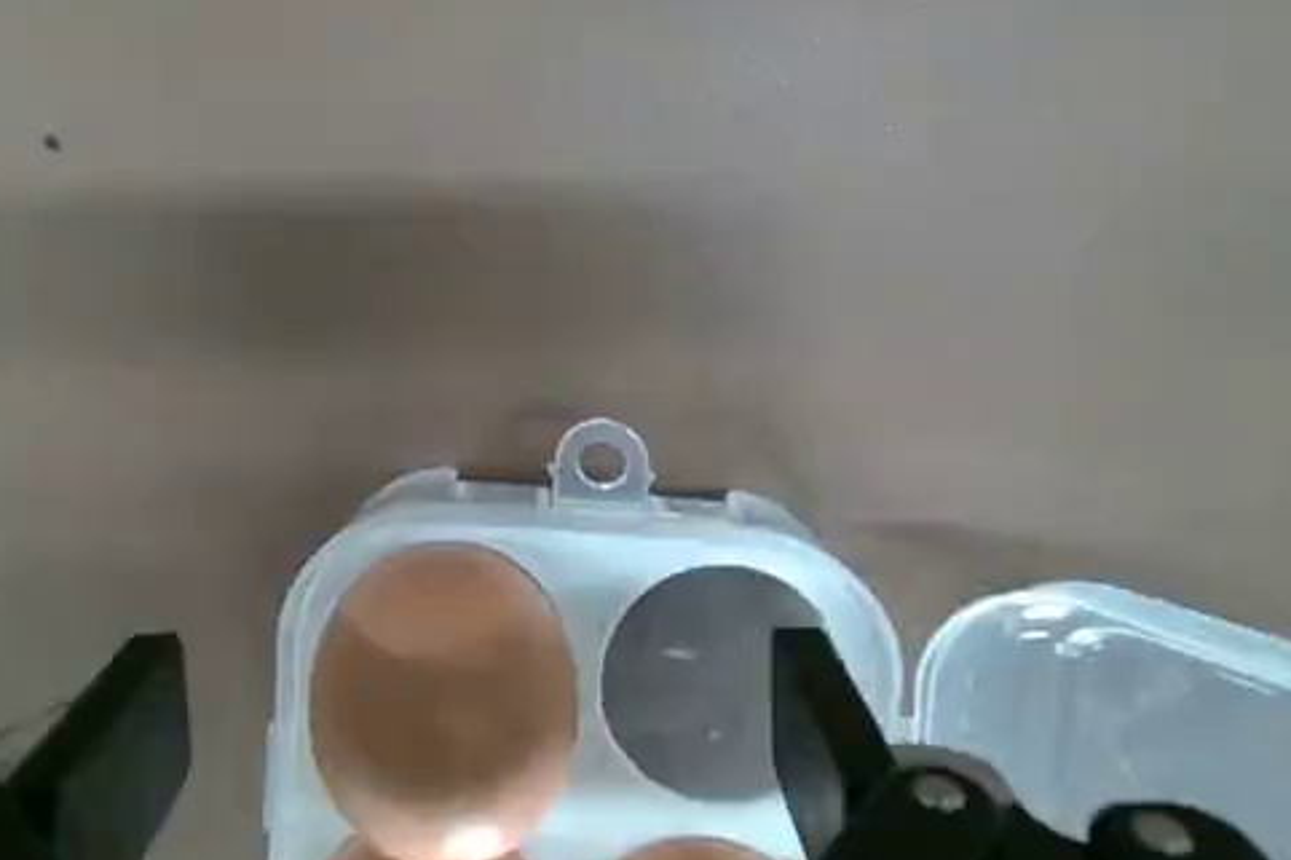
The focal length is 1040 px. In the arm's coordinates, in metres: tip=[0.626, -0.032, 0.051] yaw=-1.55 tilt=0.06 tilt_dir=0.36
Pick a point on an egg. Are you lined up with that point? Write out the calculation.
Egg: at (437, 705)
Where the gripper would land: (490, 627)
Offset right in the picture ≈ -0.007 m
Offset up in the picture ≈ -0.009 m
Picture right, in the arm's axes = (cos(yaw), sin(yaw)) = (cos(-1.55), sin(-1.55)) = (0.021, -1.000)
Picture up, in the arm's axes = (-sin(yaw), cos(yaw)) = (1.000, 0.021)
Move = offset right * picture right + offset up * picture up = -0.007 * (0.021, -1.000) + (-0.009) * (1.000, 0.021) = (-0.009, 0.007) m
Target = tip + move = (0.626, -0.032) + (-0.009, 0.007) = (0.617, -0.025) m
Length of the move = sqrt((-0.009)^2 + 0.007^2) = 0.011 m
Lined up (within 0.02 m)? 0.011 < 0.02, so yes
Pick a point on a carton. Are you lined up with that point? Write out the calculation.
Carton: at (582, 705)
Where the gripper would land: (490, 627)
Offset right in the picture ≈ 0.015 m
Offset up in the picture ≈ -0.018 m
Picture right, in the arm's axes = (cos(yaw), sin(yaw)) = (cos(-1.55), sin(-1.55)) = (0.021, -1.000)
Picture up, in the arm's axes = (-sin(yaw), cos(yaw)) = (1.000, 0.021)
Move = offset right * picture right + offset up * picture up = 0.015 * (0.021, -1.000) + (-0.018) * (1.000, 0.021) = (-0.018, -0.015) m
Target = tip + move = (0.626, -0.032) + (-0.018, -0.015) = (0.608, -0.047) m
Length of the move = sqrt((-0.018)^2 + (-0.015)^2) = 0.023 m
Lined up (within 0.02 m)? 0.023 >= 0.02, so no
